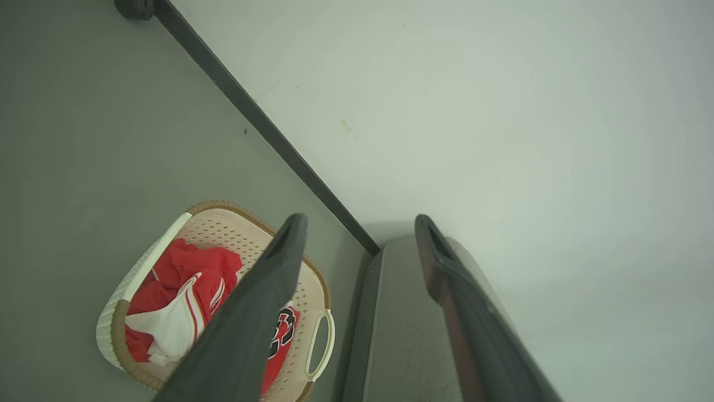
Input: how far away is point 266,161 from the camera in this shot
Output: 66.6 cm
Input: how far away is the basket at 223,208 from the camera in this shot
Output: 37.5 cm
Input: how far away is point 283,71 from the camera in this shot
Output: 56.5 cm
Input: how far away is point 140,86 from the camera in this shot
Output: 45.8 cm
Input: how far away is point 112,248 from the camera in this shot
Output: 36.3 cm
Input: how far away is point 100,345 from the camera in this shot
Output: 30.2 cm
